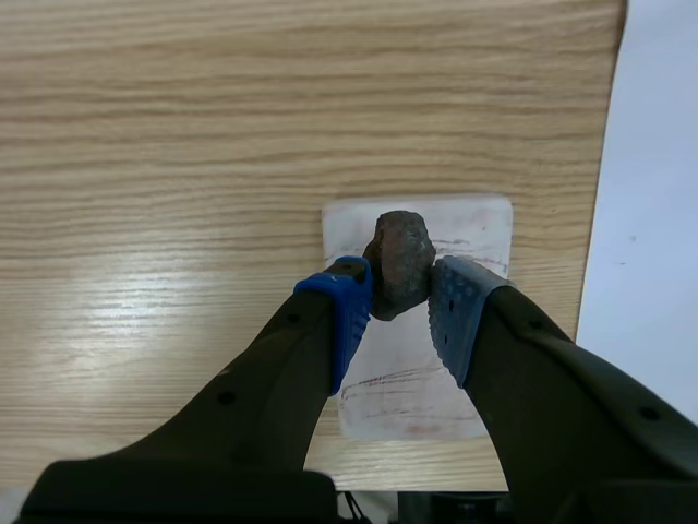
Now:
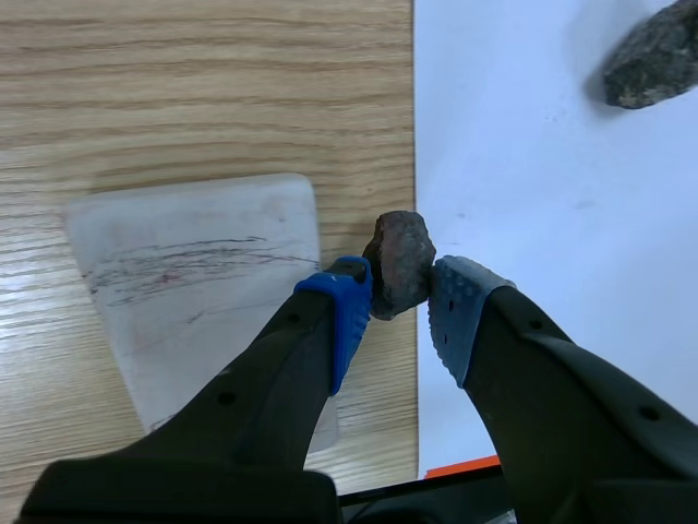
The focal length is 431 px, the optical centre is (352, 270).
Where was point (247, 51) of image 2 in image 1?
[475, 97]
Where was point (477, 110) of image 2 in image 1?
[659, 149]
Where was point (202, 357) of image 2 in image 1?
[393, 337]
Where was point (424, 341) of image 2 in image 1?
hidden
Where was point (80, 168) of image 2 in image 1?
[334, 179]
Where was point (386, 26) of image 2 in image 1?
[589, 80]
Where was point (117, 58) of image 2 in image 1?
[380, 100]
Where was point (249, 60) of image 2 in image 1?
[475, 104]
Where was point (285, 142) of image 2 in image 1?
[490, 168]
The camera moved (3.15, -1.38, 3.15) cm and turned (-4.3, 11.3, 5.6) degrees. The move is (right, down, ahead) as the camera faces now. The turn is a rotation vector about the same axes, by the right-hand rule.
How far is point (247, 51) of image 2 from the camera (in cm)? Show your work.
In image 1: (475, 97)
Lens distortion: small
Without the rotation = (475, 97) rotated by (4.3, -11.3, -5.6) degrees = (371, 57)
Disparity in x = 371 - 247 = 124 px
Pixels from centre = 371 - 352 = 19 px
Depth = (focal length * move right - pixels from centre * move ahead) / disparity = (431 * 3.15 - 19 * 3.15) / 124 = (1357.65 - 59.85) / 124 = 1297.8 / 124 = 10.5 cm
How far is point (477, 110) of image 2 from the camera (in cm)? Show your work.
In image 1: (659, 149)
Lens distortion: small
Without the rotation = (659, 149) rotated by (4.3, -11.3, -5.6) degrees = (538, 105)
Disparity in x = 538 - 477 = 61 px
Pixels from centre = 538 - 352 = 186 px
Depth = (focal length * move right - pixels from centre * move ahead) / disparity = (431 * 3.15 - 186 * 3.15) / 61 = (1357.65 - 585.9) / 61 = 771.75 / 61 = 12.7 cm
